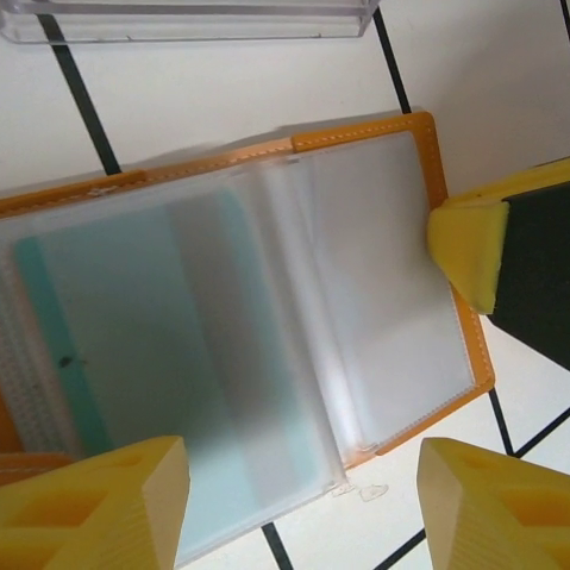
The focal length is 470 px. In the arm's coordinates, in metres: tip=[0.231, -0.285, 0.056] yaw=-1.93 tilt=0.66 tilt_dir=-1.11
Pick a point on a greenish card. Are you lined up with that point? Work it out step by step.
Greenish card: at (98, 357)
Spot straight below the gripper: (240, 416)
Error right in the image ≈ -0.035 m
Error up in the image ≈ 0.018 m
Image right, in the arm's axes = (cos(yaw), sin(yaw)) = (cos(-1.93), sin(-1.93)) = (-0.352, -0.936)
Image up, in the arm's axes = (-sin(yaw), cos(yaw)) = (0.936, -0.352)
Move = error right × image right + error up × image up = -0.035 × (-0.352, -0.936) + 0.018 × (0.936, -0.352) = (0.029, 0.026) m
Target = tip + move = (0.231, -0.285) + (0.029, 0.026) = (0.260, -0.259) m
Distance to move = √(0.029² + 0.026²) = 0.039 m
Lined up (within 0.02 m)? 0.039 ≥ 0.02, so no
